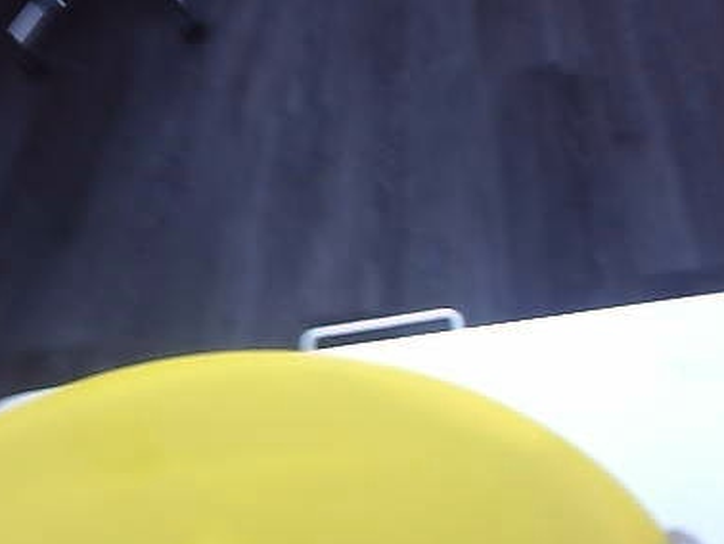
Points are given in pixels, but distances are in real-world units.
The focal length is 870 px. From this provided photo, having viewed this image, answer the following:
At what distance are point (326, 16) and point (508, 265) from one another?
3.174 feet

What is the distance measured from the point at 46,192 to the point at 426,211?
897 millimetres

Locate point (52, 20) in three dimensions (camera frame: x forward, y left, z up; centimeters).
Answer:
(247.7, 88.8, 72.3)

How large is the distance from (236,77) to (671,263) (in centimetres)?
112.0

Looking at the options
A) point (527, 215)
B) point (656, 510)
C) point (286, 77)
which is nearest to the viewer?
point (656, 510)

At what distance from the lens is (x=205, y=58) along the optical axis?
212.9 centimetres

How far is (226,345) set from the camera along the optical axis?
1.481m

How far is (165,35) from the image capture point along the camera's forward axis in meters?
2.264

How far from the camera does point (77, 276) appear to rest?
170.4 cm

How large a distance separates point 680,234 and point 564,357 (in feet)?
3.433

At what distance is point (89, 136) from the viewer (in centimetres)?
203.3

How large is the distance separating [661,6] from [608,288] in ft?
2.414

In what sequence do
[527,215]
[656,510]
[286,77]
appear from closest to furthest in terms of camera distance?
1. [656,510]
2. [527,215]
3. [286,77]

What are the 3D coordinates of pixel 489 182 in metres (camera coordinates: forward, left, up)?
(1.574, -0.229, 0.160)

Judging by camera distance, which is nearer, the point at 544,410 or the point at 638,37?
the point at 544,410

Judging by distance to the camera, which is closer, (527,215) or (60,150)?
(527,215)

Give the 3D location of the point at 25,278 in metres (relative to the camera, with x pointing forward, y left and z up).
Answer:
(1.741, 0.680, -0.014)

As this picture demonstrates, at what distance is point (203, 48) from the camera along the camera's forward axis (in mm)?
2167

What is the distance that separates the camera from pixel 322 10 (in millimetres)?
2134

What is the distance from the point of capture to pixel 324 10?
213.1 centimetres

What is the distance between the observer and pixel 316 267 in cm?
154.8

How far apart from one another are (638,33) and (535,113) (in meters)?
0.284
